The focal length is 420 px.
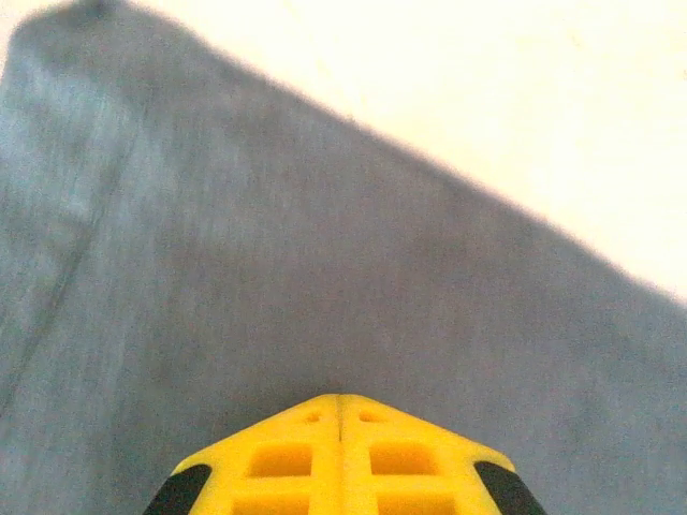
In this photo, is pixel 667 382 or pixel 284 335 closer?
pixel 284 335

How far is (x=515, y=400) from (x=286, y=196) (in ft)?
0.257

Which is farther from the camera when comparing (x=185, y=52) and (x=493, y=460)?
(x=185, y=52)

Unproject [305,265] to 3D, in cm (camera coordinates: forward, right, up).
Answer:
(9.6, -0.7, -0.1)

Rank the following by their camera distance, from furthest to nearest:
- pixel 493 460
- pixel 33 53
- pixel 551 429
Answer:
pixel 551 429 > pixel 33 53 > pixel 493 460

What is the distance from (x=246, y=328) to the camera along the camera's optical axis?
0.308ft

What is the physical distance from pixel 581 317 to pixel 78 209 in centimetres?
12.4

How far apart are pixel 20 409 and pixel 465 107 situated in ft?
0.391

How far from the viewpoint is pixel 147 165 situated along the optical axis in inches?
3.49

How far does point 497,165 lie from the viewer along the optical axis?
10.6cm

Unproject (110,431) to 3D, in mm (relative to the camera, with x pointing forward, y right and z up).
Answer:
(88, -48, -37)

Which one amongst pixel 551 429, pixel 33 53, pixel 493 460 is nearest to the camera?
pixel 493 460

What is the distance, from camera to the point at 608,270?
114 millimetres

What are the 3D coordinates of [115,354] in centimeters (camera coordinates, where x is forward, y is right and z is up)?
(8.8, -4.7, -2.0)

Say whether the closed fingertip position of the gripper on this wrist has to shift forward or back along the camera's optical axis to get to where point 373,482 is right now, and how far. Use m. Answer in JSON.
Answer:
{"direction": "back", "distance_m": 0.034}

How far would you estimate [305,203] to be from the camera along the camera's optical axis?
0.315 feet

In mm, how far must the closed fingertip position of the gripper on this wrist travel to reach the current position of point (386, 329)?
23

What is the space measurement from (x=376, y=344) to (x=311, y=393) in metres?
0.019

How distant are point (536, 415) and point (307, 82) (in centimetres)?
10.2

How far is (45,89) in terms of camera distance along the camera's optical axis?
8.4cm

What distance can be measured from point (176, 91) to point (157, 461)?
0.262 feet

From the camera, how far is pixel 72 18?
0.279 ft

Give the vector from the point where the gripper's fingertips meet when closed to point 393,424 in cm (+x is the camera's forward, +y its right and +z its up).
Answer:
(-1.7, 0.9, 0.5)

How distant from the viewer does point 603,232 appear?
0.371 feet

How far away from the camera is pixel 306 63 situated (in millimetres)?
95

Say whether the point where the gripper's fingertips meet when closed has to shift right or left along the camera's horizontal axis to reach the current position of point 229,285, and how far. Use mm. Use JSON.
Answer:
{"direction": "left", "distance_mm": 25}
